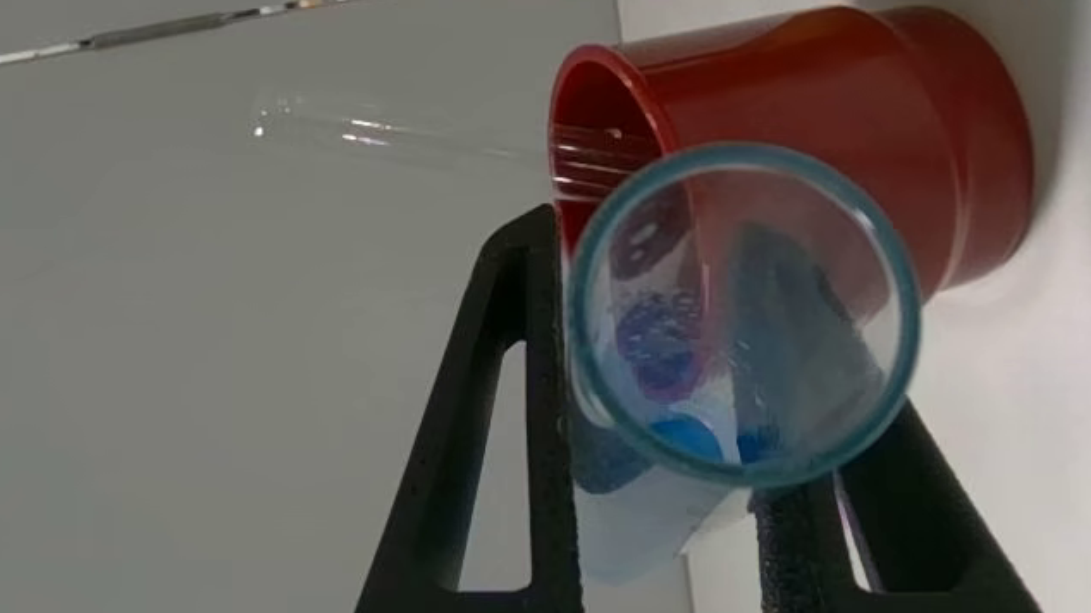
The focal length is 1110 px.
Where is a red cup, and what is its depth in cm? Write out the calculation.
Position in the image: (849, 85)
Edge pixels: (668, 36), (1031, 193)
Size in pixels = √((1031 − 668)² + (193 − 36)²) = 395 px
True size ≈ 9.0 cm
Depth = focal length × true size / size in pixels = 1110 × 9.0 / 395 = 25.3 cm
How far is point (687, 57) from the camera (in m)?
0.24
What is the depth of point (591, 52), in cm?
24.7
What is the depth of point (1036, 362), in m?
0.27
